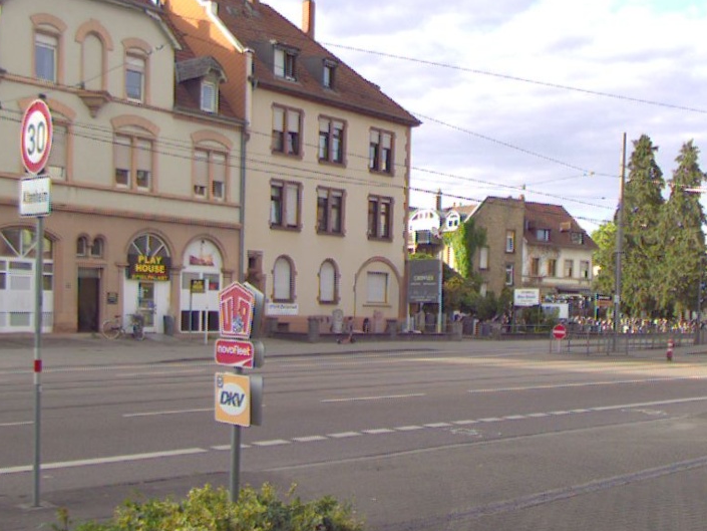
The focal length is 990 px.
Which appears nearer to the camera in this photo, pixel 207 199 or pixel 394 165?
pixel 207 199

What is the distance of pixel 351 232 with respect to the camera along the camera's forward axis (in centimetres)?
5099

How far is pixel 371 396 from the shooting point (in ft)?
60.4

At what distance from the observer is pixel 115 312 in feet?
131

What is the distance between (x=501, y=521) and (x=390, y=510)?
1.06 m

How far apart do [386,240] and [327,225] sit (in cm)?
484

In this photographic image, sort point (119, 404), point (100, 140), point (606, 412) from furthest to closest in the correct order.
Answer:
point (100, 140) > point (606, 412) > point (119, 404)

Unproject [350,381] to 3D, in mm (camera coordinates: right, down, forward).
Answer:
(-70, 2418, 21108)

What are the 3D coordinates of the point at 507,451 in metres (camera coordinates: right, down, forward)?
(1.92, 2.21, 12.07)

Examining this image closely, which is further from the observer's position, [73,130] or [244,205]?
[244,205]

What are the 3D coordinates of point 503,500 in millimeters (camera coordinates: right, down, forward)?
(1390, 2085, 8968)

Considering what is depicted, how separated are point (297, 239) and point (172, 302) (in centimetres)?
805

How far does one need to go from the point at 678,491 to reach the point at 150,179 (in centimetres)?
3439

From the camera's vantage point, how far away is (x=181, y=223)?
140 ft

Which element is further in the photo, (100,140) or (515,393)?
(100,140)

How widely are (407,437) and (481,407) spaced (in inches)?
167

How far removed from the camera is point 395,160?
53782mm

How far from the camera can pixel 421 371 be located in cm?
2523

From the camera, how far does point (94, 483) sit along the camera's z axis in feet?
30.1

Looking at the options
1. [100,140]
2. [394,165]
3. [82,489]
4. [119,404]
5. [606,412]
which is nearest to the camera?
[82,489]

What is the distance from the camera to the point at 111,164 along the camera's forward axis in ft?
147

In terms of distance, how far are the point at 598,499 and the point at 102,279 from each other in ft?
109

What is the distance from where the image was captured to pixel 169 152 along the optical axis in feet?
139
